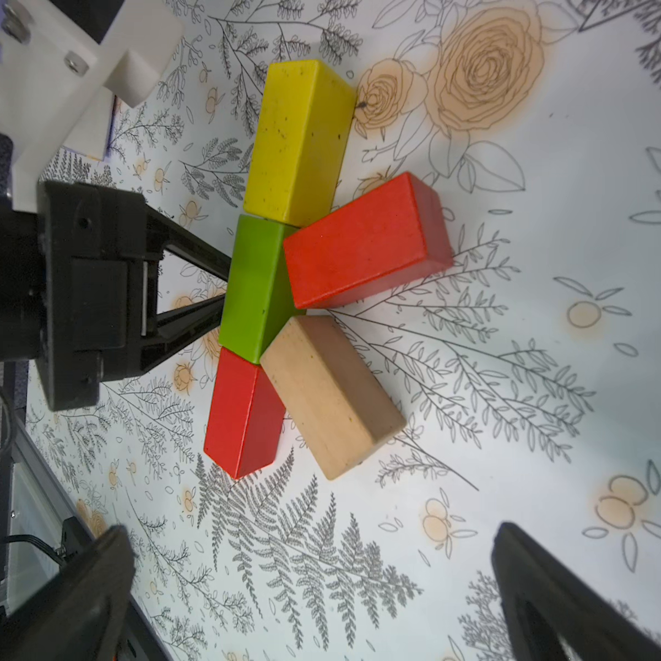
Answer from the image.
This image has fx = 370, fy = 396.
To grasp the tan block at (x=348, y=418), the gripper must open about 4cm.
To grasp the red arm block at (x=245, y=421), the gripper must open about 4cm.
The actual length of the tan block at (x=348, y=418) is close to 6cm.
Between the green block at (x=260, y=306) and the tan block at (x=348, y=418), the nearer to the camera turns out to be the tan block.
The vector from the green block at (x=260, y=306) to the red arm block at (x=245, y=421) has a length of 5cm.
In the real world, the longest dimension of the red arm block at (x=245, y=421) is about 6cm.
